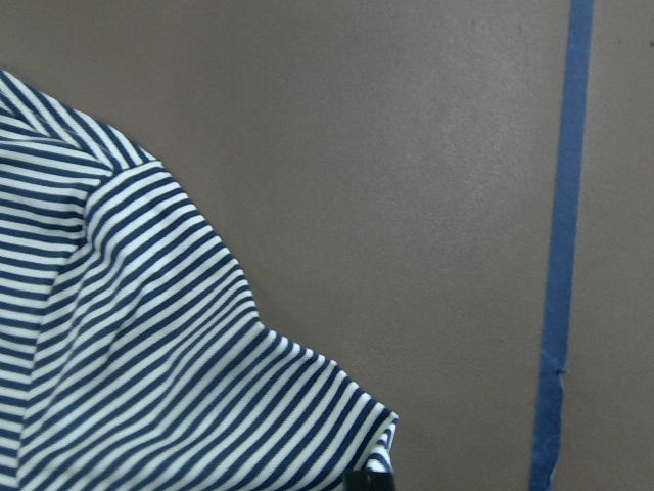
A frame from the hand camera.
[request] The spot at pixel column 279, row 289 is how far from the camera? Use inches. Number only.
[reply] 7.7
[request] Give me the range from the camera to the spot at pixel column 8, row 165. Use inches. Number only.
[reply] 8.0
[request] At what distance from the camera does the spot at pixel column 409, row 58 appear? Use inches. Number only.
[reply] 8.5
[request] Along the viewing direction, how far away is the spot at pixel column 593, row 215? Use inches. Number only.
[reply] 7.7
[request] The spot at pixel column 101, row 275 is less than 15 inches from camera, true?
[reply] Yes.
